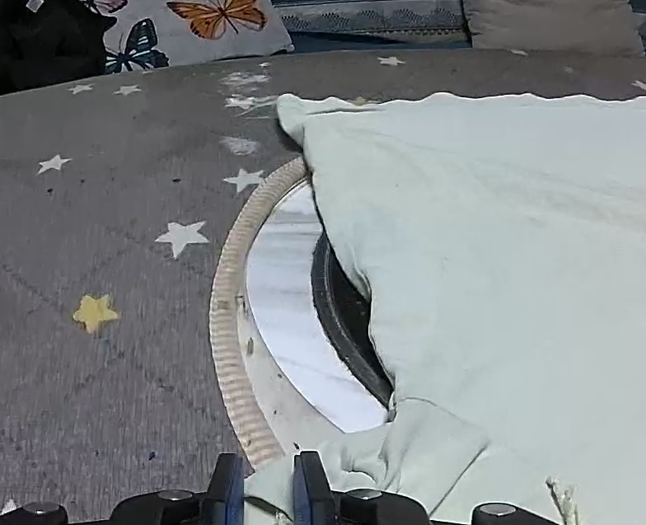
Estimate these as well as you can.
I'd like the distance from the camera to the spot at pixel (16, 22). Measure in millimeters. about 1326 mm
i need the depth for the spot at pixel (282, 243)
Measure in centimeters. about 28.9 cm
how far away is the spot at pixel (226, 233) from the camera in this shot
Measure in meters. about 0.290 m
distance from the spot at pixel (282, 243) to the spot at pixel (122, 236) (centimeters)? about 7.9 cm
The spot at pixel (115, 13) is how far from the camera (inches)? about 54.8 in
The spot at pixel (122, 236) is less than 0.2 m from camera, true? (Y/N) N
